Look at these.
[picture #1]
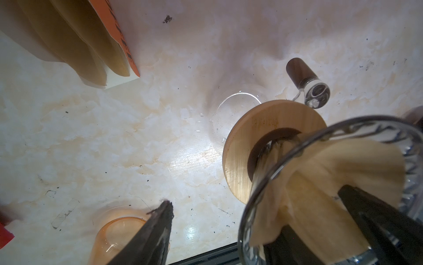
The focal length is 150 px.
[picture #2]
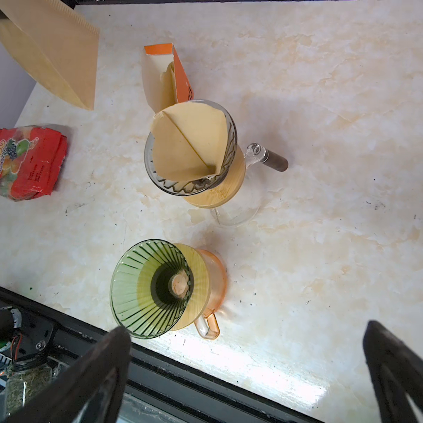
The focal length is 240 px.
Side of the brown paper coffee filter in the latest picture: left.
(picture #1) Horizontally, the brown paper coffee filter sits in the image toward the left.
